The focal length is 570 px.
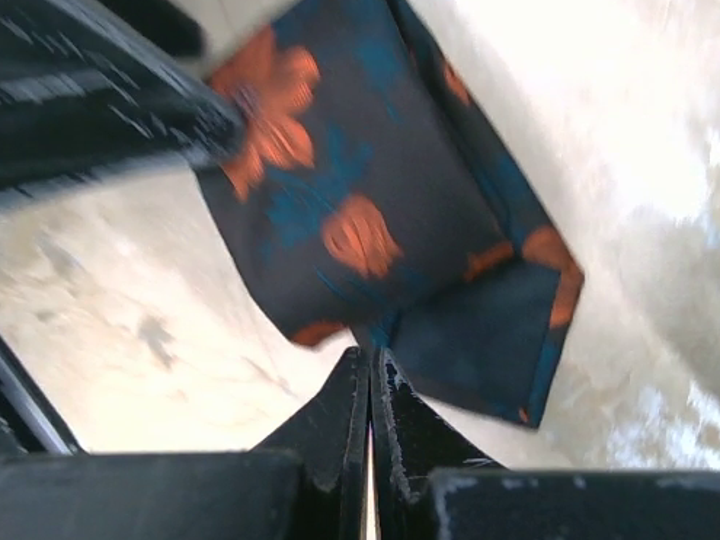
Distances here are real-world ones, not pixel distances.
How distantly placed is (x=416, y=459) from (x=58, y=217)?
0.224 meters

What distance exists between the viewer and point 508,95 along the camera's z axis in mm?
181

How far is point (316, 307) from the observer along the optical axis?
158 millimetres

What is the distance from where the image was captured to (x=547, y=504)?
0.031m

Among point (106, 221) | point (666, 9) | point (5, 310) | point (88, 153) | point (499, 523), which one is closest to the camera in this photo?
point (499, 523)

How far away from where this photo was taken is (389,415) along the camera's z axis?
0.319ft

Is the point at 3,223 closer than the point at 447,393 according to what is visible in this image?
No

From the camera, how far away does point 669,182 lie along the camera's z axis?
0.168 metres

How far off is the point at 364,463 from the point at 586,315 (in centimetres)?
12.5

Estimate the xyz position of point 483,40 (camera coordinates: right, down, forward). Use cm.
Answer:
(3.9, -7.2, 18.1)

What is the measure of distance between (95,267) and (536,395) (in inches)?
7.32

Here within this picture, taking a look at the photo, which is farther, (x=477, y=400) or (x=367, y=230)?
(x=477, y=400)

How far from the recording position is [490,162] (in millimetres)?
177

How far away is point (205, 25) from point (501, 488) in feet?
0.714

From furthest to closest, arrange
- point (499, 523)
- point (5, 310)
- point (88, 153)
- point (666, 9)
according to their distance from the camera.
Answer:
point (5, 310) → point (666, 9) → point (88, 153) → point (499, 523)

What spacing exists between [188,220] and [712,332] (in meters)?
0.188

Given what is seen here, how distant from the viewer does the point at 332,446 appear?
0.274 feet

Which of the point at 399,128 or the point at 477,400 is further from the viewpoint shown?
the point at 477,400

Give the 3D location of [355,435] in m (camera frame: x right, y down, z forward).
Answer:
(-0.001, 0.026, 0.088)

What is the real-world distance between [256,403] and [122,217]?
0.094 metres

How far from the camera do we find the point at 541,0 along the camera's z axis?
17.4cm

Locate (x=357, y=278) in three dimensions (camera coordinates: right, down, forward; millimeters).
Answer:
(-1, 2, 151)

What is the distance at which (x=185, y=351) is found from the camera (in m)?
0.236
